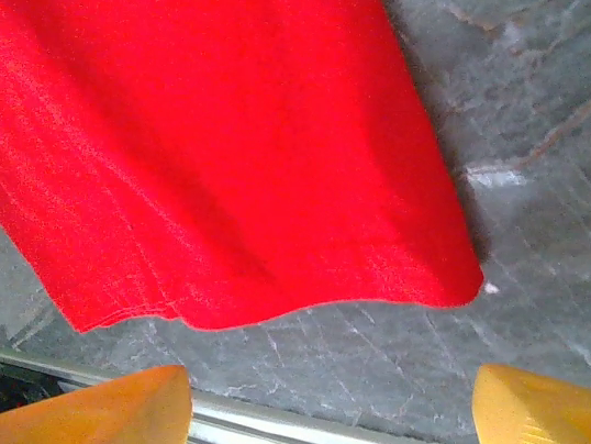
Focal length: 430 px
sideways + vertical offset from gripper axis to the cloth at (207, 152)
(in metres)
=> Left by 0.037 m, up by 0.035 m.
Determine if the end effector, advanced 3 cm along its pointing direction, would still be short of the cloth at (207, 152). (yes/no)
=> Yes.
